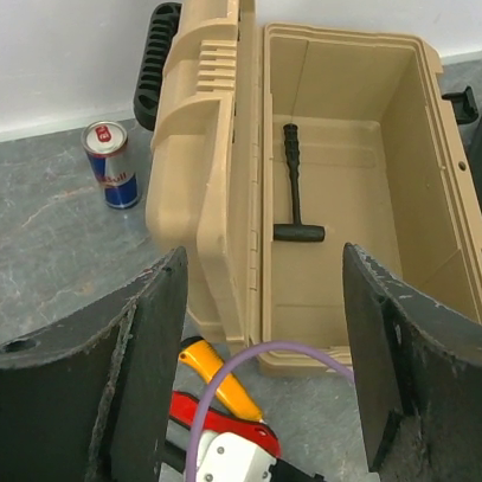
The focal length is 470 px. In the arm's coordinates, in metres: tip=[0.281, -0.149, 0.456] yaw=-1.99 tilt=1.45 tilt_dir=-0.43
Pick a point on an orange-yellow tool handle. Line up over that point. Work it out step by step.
Orange-yellow tool handle: at (197, 352)
Where the gripper would land: (226, 434)
Error right in the picture ≈ -0.038 m
Error up in the picture ≈ 0.083 m
Picture right, in the arm's axes = (cos(yaw), sin(yaw)) = (cos(-1.99), sin(-1.99)) = (-0.407, -0.913)
Picture up, in the arm's axes = (-sin(yaw), cos(yaw)) = (0.913, -0.407)
Move = error right · picture right + error up · picture up = -0.038 · (-0.407, -0.913) + 0.083 · (0.913, -0.407) = (0.091, 0.001) m
New position = tip + move = (0.281, -0.149) + (0.091, 0.001) = (0.372, -0.148) m
Distance to move = √(0.091² + 0.001²) = 0.091 m
Lined up before moving (within 0.02 m)? 0.091 ≥ 0.02, so no
